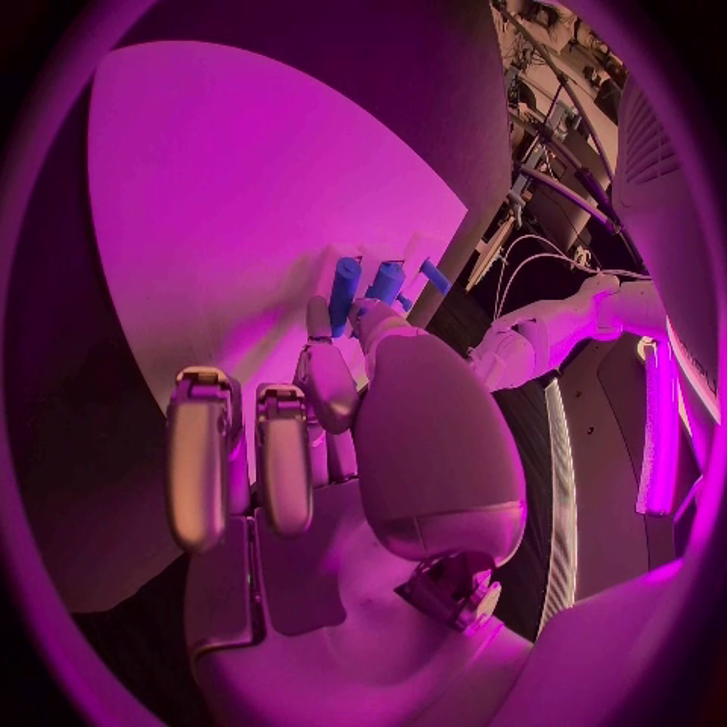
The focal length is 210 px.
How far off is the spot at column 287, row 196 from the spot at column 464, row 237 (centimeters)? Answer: About 41.5 cm.
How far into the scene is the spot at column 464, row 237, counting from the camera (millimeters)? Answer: About 365 mm.
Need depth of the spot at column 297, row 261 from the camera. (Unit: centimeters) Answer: About 10.9 cm.
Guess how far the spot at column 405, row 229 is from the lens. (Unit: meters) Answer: About 0.173 m.
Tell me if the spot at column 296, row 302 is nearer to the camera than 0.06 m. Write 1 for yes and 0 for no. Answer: 0
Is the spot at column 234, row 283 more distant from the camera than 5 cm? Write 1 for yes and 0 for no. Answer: 1
